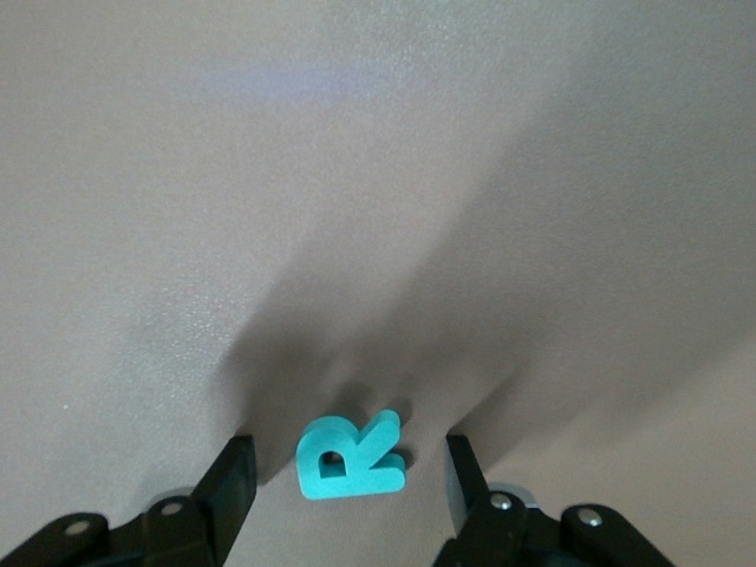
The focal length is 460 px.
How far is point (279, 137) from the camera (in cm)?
13.1
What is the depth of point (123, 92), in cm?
12.9
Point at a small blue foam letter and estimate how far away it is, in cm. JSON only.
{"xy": [369, 469], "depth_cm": 14.8}
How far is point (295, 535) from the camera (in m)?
0.161
